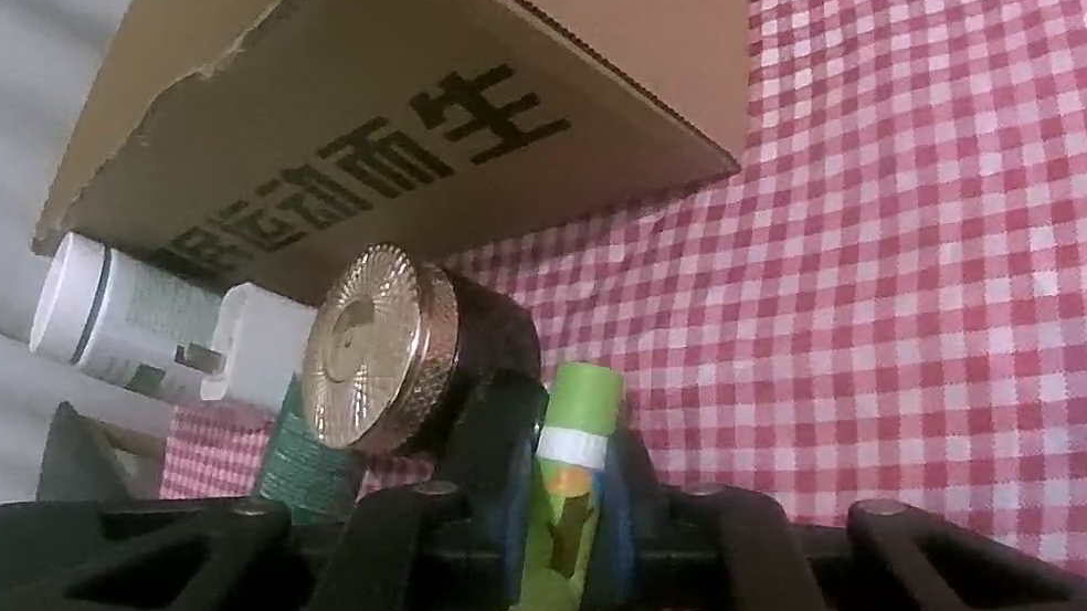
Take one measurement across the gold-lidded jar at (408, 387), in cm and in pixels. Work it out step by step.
Actual size: about 5.0 cm
Edges: (378, 455), (459, 275)
Apparent size = sqrt((459 - 378)^2 + (455 - 275)^2) = 197 px
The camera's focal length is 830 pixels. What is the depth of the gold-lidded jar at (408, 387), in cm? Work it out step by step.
Distance = focal length * actual size / apparent size = 830 * 5.0 / 197 = 21.1 cm
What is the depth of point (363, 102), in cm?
17.7
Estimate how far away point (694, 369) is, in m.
0.18
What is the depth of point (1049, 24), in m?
0.14
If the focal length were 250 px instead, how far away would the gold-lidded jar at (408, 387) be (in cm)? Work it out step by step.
Distance = focal length * actual size / apparent size = 250 * 5.0 / 197 = 6.3 cm
